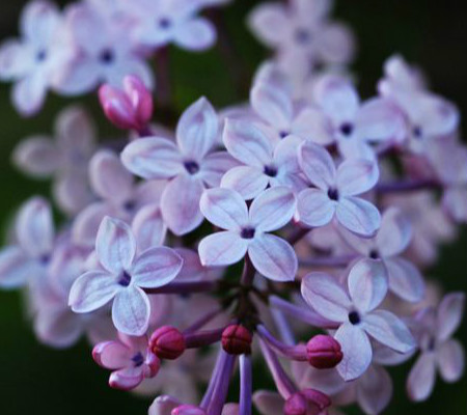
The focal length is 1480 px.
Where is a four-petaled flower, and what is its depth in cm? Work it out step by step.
Position in the image: (124, 277)
Edge pixels: (113, 322), (134, 239)
Size in the image = √((134 - 113)² + (322 - 239)²) = 86 px
Actual size ≈ 1.1 cm
Depth = focal length · actual size / size in the image = 1480 · 1.1 / 86 = 18.9 cm
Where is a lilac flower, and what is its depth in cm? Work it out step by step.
Position in the image: (182, 165)
Edge pixels: (169, 228), (201, 98)
Size in the image = √((201 - 169)² + (228 - 98)²) = 134 px
Actual size ≈ 1.8 cm
Depth = focal length · actual size / size in the image = 1480 · 1.8 / 134 = 19.9 cm
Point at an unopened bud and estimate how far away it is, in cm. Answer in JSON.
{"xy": [167, 342], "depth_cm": 17.8}
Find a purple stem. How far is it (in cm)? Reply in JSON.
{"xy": [184, 287], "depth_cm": 19.0}
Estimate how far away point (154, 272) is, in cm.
18.3
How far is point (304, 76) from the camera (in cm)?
24.7
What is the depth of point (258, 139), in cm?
19.0
